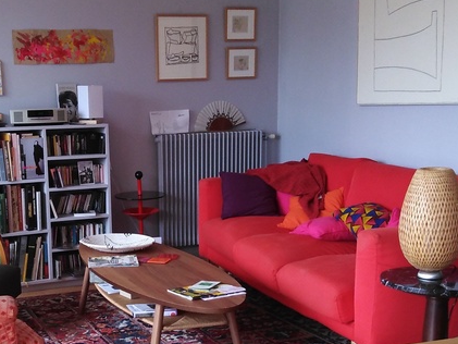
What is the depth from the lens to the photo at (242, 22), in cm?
580.4
